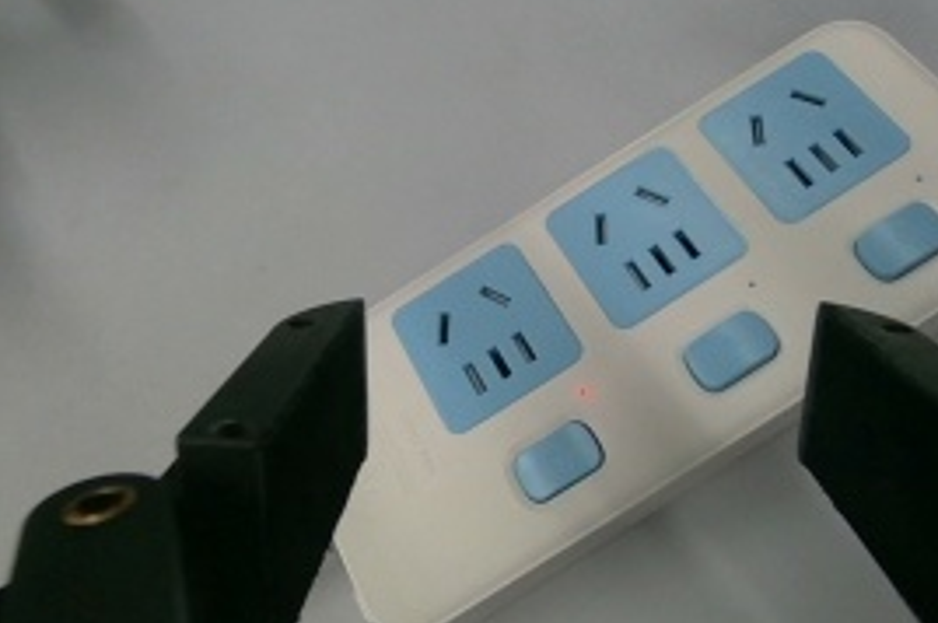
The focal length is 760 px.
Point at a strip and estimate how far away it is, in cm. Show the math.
Position in the image: (680, 309)
Edge pixels: (570, 180), (736, 444)
Apparent span = √((736 − 570)² + (444 − 180)²) = 312 px
Actual span ≈ 7.0 cm
Depth = focal length × actual span / apparent span = 760 × 7.0 / 312 = 17.1 cm
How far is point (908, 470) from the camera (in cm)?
8.0
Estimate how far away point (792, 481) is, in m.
0.171
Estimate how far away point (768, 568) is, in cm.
16.6
